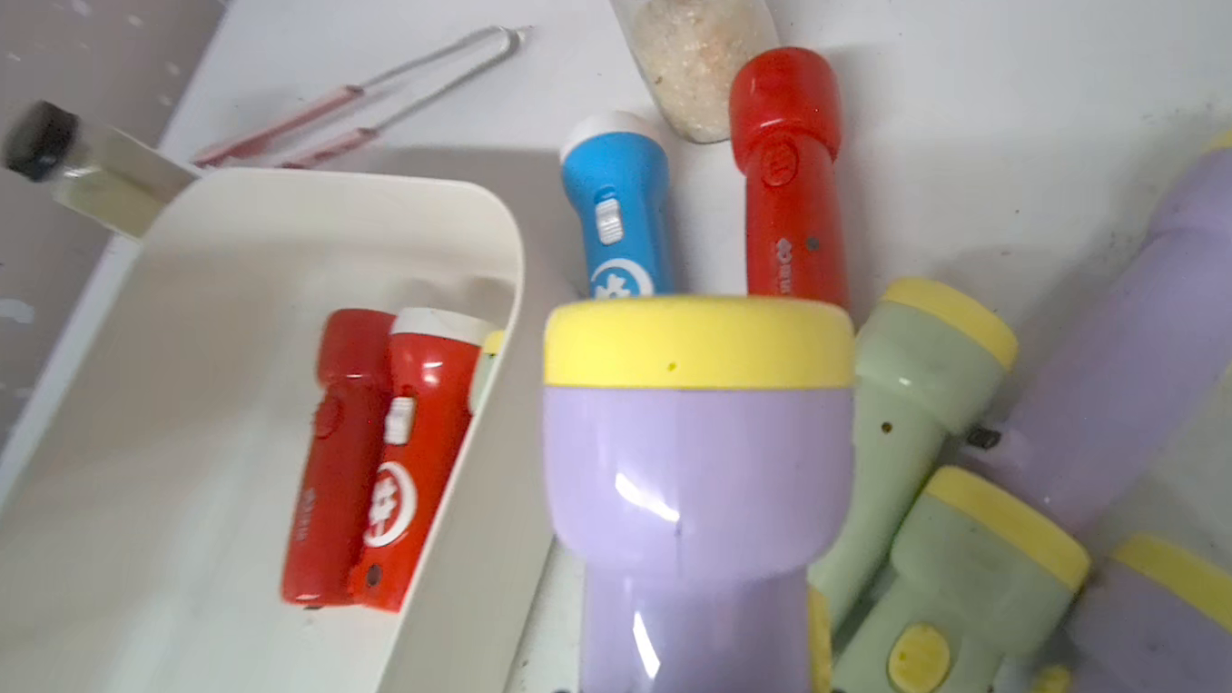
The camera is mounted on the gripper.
Q1. Would you mind estimating how wide the red flashlight at pixel (354,333) is (centimeters)?
A1. 2.9 centimeters

